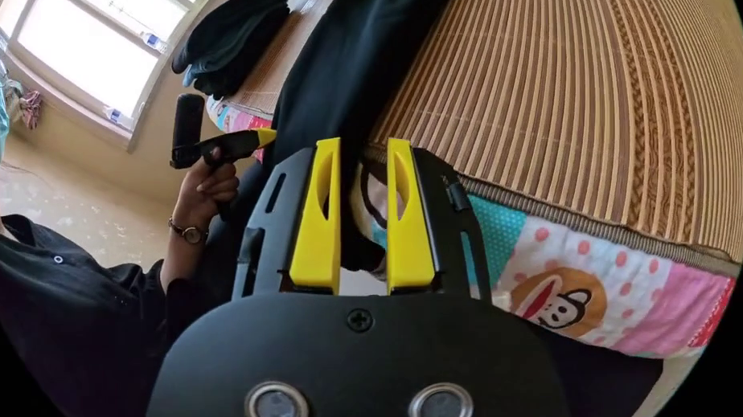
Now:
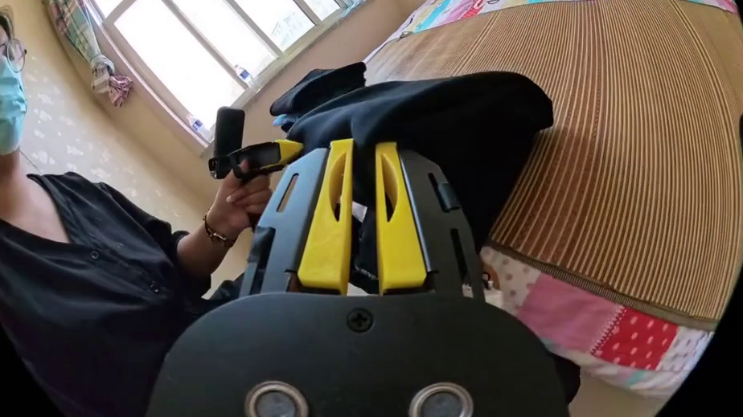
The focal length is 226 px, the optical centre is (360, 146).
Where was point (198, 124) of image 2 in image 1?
[115, 114]
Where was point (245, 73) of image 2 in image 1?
[153, 38]
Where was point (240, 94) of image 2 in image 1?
[155, 64]
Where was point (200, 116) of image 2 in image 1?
[116, 104]
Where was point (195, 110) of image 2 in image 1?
[112, 99]
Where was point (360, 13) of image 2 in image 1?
out of view
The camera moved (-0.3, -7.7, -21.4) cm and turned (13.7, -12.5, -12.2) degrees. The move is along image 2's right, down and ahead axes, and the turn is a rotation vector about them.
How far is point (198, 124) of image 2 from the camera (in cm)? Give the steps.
Match in image 1: (115, 114)
Lens distortion: too large to triangulate
Depth: about 159.9 cm
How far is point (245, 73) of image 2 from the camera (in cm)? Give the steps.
Match in image 1: (153, 38)
Lens distortion: too large to triangulate
Depth: about 179.4 cm
